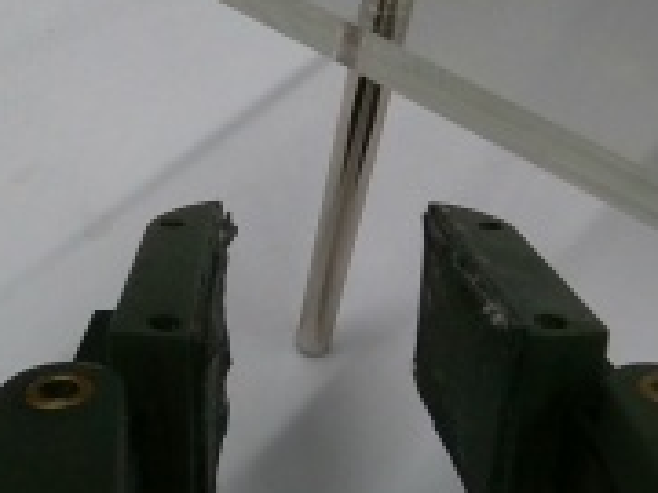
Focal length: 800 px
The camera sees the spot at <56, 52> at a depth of 179 mm.
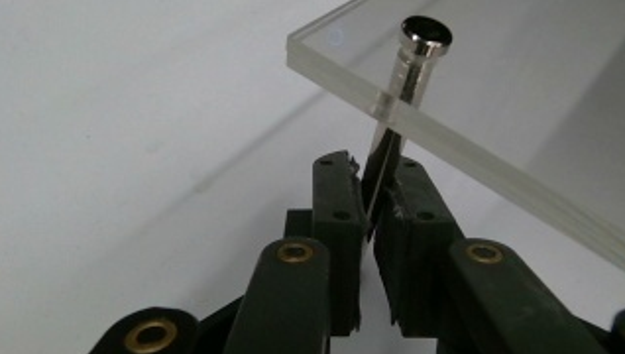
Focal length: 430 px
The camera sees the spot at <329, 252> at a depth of 80 mm.
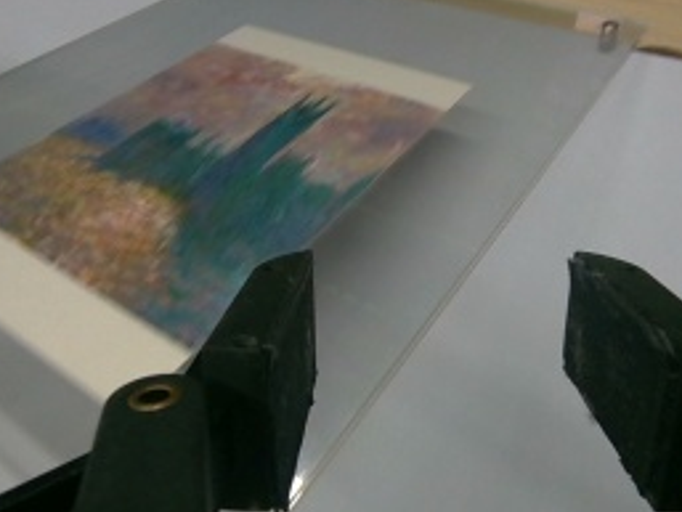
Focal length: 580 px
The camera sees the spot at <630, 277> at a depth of 85 mm.
